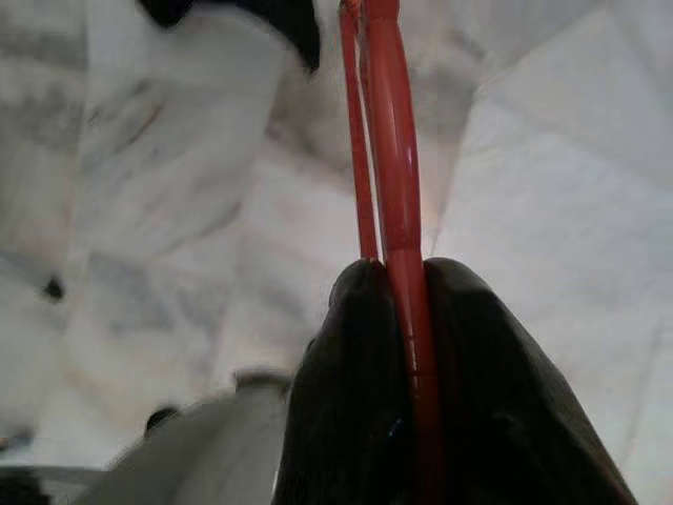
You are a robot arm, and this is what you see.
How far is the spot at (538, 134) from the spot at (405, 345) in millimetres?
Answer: 667 mm.
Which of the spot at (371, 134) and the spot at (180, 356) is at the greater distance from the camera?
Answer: The spot at (180, 356).
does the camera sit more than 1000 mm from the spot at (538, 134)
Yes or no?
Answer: No.
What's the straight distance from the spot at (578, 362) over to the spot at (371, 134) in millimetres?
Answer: 642 mm.
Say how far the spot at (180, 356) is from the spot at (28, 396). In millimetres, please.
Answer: 302 mm.
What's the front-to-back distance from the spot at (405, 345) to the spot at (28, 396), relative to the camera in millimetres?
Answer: 667 mm.
